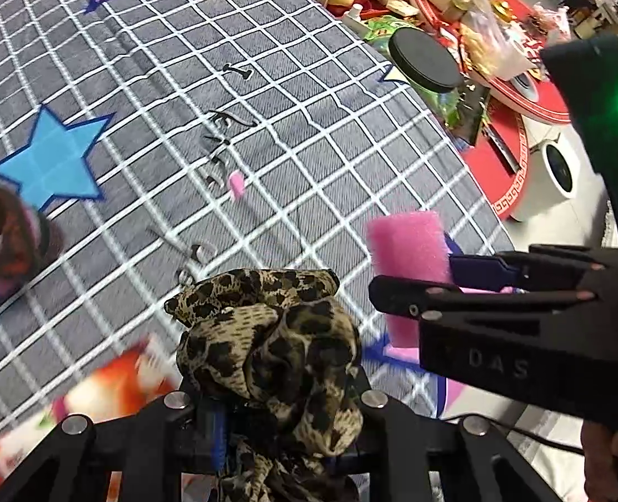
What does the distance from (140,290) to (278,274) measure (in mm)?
171

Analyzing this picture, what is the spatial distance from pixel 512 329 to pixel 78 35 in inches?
17.54

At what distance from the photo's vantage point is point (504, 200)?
0.662 m

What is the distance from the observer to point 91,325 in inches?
8.59

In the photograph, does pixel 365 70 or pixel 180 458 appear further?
pixel 365 70

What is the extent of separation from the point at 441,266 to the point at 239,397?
0.468 feet

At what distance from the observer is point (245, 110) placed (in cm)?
29.8

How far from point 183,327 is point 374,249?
0.154 metres

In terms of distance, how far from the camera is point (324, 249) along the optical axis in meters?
0.292

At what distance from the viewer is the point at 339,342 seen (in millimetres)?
81

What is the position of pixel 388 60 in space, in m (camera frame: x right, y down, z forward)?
(0.108, -0.244, 0.383)

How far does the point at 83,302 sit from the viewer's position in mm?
220

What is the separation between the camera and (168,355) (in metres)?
0.233

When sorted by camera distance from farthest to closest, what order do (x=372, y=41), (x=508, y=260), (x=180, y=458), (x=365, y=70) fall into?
(x=372, y=41) → (x=365, y=70) → (x=508, y=260) → (x=180, y=458)

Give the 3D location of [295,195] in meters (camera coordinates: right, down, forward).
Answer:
(-0.012, -0.049, 0.295)

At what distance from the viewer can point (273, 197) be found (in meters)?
0.287

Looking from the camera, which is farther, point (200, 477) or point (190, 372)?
point (200, 477)

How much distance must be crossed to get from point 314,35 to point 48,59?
30.8cm

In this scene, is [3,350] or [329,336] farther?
[3,350]

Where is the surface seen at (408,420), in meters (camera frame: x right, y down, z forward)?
(0.025, 0.041, 0.074)

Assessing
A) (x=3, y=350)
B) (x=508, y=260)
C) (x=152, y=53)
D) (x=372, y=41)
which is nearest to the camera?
(x=508, y=260)

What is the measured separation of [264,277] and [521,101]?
2.876 ft

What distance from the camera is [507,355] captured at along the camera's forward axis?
0.262ft
